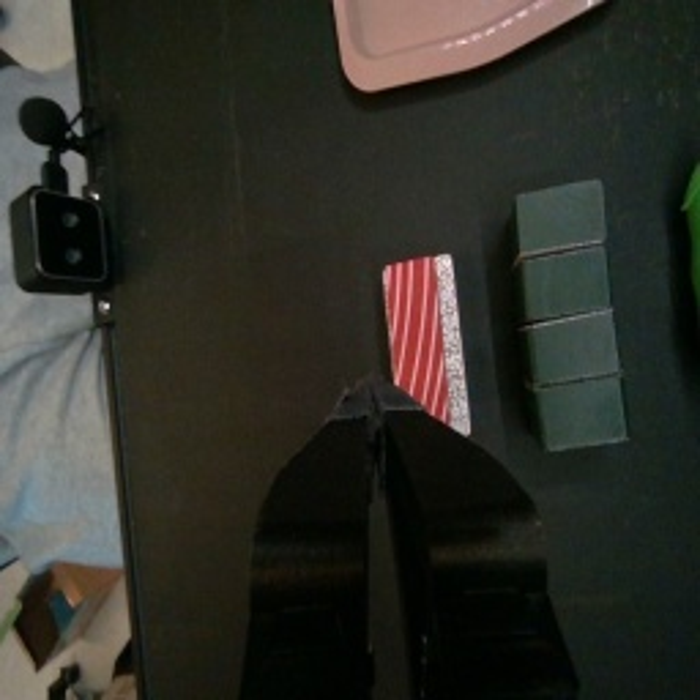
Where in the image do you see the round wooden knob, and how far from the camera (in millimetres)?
I don't see the round wooden knob anywhere in the frame.
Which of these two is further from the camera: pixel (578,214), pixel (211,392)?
My answer is pixel (211,392).
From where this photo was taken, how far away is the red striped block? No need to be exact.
The camera is 216 mm from the red striped block.
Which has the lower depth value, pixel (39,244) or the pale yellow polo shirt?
I don't see any pale yellow polo shirt in this image.
